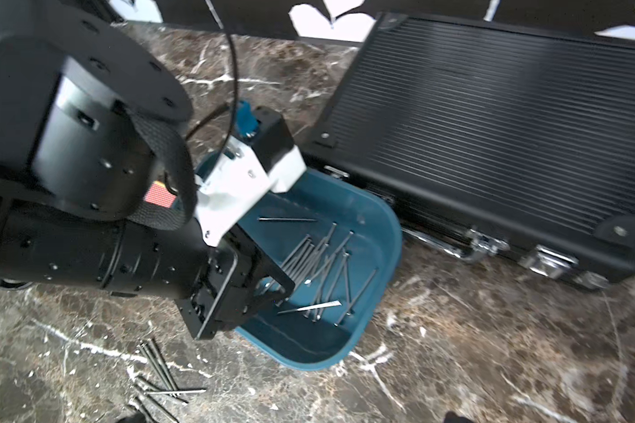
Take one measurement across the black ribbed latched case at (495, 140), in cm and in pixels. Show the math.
Physical size ≈ 20.7 cm
Edges: (462, 241), (533, 29)
Size in the image = sqrt((533 - 462)^2 + (241 - 29)^2) = 224 px
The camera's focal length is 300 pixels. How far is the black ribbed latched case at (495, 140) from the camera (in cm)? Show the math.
Depth = focal length * physical size / size in the image = 300 * 20.7 / 224 = 27.7 cm
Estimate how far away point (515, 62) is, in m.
0.29
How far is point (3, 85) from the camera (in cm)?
9.7
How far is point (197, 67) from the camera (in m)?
0.51
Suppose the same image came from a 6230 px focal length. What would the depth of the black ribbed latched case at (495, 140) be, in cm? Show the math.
Depth = focal length * physical size / size in the image = 6230 * 20.7 / 224 = 575.7 cm
